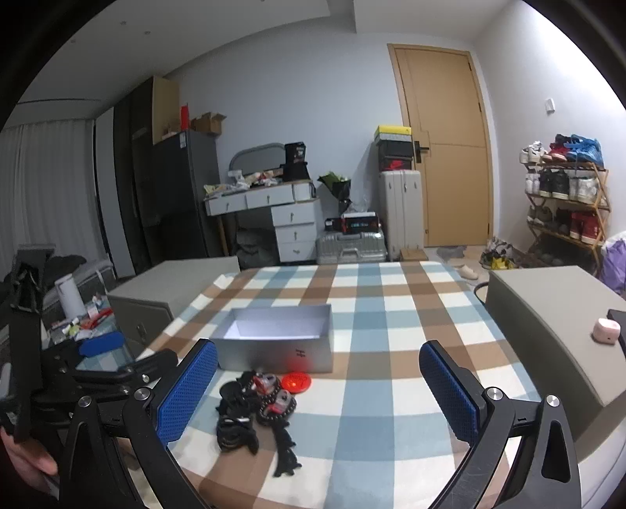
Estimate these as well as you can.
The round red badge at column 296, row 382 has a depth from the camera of 31 cm.
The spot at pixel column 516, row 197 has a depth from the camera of 156 cm.
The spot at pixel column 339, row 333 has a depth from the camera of 42 cm.
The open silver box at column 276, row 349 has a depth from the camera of 32 cm.
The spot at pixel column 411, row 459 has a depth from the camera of 18 cm.
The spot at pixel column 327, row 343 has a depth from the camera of 31 cm.
